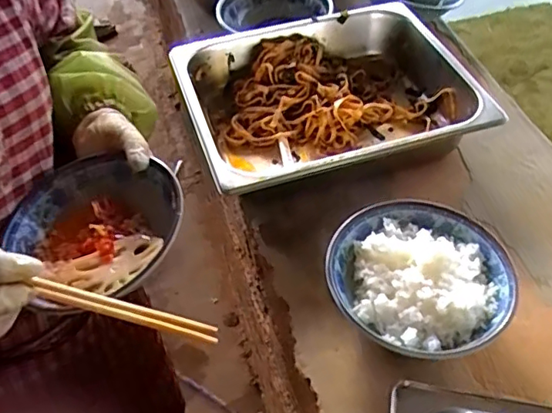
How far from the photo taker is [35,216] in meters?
0.513

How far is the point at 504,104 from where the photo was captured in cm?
70.3

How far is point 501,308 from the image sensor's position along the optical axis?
47.3 cm

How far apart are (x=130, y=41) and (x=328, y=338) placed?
2056mm

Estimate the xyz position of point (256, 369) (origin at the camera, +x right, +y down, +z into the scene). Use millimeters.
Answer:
(-49, 408, 1389)

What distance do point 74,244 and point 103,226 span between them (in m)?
0.031

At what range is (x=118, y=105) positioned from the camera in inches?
22.98

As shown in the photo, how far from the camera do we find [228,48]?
712mm

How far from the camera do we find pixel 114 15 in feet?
8.069

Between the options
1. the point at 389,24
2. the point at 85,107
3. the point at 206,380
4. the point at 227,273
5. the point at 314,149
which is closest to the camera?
the point at 85,107

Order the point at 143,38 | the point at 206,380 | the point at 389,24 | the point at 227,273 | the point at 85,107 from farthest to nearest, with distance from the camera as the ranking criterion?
the point at 143,38
the point at 227,273
the point at 206,380
the point at 389,24
the point at 85,107

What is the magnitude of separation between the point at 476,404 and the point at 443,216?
175mm

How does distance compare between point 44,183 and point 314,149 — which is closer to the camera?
point 44,183

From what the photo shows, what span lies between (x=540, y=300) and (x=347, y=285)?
7.30 inches

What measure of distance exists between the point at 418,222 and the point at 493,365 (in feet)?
0.474

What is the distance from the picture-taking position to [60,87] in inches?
21.94

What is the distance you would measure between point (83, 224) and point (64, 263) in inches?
1.75

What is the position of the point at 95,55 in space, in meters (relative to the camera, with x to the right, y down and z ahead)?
(-0.198, -0.167, 0.612)

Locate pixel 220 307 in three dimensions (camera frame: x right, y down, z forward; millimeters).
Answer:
(-152, 279, 1531)

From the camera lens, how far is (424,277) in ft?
1.591

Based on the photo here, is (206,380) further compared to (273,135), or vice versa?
(206,380)

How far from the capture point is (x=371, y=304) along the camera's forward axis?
0.485 m

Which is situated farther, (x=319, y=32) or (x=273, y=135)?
(x=319, y=32)
